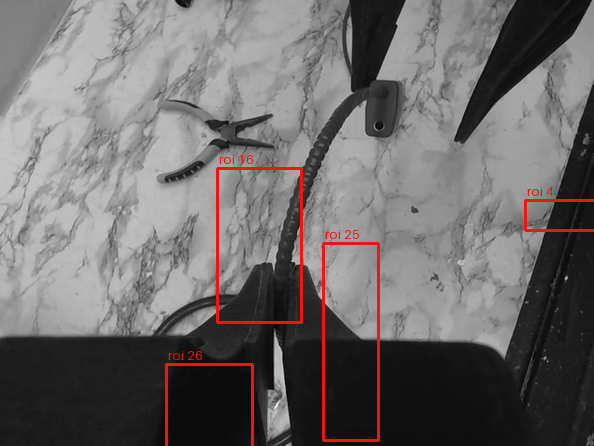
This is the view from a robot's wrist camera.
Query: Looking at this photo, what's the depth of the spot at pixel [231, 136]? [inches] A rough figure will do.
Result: about 18 inches
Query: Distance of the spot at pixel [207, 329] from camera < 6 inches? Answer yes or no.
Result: yes
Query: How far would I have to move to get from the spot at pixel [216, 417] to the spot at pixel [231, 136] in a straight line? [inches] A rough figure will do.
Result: about 17 inches
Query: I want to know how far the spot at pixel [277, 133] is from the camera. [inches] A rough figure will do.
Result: about 18 inches
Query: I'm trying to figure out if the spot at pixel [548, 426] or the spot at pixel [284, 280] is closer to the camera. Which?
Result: the spot at pixel [284, 280]
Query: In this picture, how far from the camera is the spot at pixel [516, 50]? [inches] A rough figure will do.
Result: about 6 inches
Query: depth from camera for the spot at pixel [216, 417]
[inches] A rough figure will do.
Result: about 2 inches
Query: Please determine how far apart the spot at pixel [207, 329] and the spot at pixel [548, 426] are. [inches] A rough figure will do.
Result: about 17 inches
